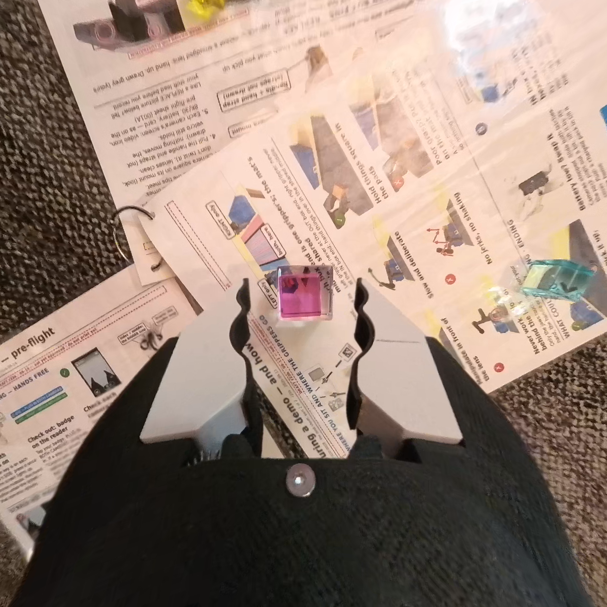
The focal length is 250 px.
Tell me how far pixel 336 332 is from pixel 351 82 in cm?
19.0

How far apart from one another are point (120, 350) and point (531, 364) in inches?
13.92

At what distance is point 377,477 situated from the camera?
50 mm

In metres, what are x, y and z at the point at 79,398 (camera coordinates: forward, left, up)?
(0.231, 0.203, -0.086)

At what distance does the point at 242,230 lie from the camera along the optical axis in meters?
0.203

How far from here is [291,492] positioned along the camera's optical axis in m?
0.050

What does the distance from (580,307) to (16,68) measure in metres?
0.479

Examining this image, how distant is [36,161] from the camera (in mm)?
203

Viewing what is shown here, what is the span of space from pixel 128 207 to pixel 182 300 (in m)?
0.079

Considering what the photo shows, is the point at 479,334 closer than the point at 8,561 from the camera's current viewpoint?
Yes

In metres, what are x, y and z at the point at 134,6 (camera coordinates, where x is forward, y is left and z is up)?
(0.184, 0.122, 0.215)

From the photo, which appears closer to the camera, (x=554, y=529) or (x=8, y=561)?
(x=554, y=529)

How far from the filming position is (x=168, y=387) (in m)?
0.074

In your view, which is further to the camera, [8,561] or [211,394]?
[8,561]

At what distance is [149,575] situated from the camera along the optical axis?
39mm

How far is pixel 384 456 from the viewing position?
2.72 inches

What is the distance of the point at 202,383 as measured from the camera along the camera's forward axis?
7.5 centimetres

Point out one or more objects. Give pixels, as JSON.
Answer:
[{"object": "metal binder ring", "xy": [121, 226]}]
